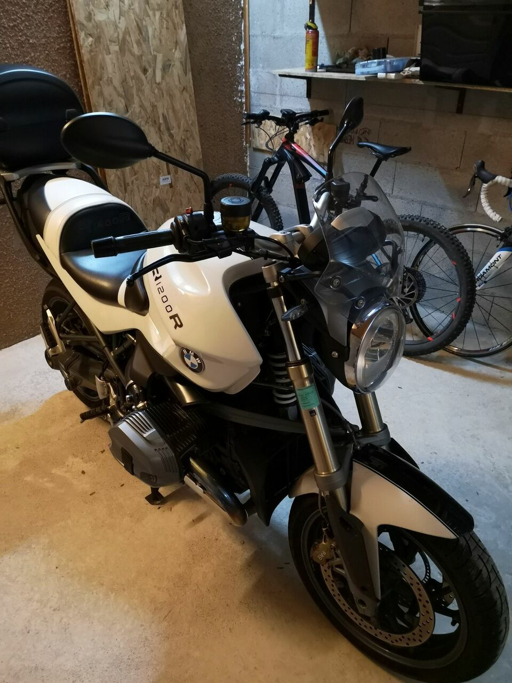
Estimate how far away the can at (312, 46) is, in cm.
280.9
